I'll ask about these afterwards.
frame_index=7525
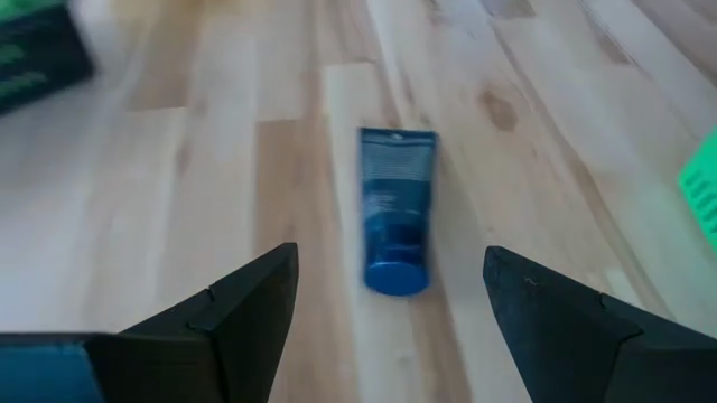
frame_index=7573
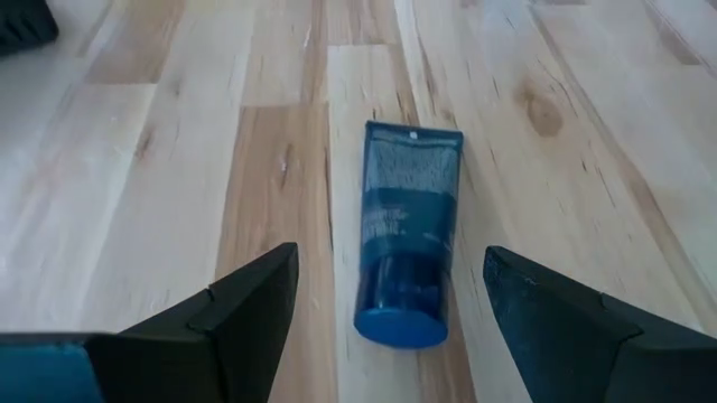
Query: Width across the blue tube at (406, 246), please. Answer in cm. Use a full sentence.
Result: The blue tube at (406, 246) measures 3.1 cm across.
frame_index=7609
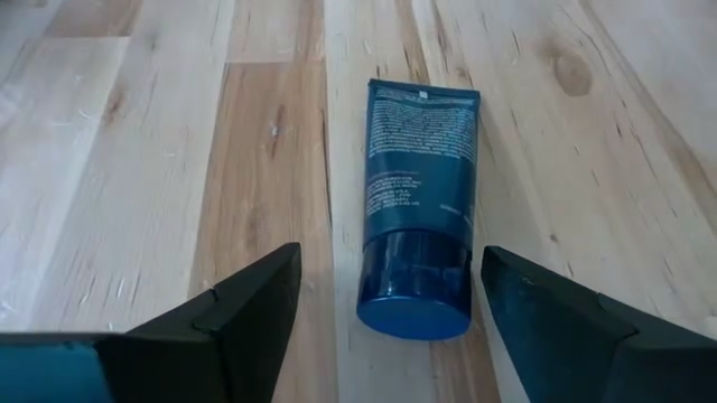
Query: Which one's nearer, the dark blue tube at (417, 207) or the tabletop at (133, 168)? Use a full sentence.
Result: For the dark blue tube at (417, 207) versus the tabletop at (133, 168), closer to the camera is the dark blue tube.
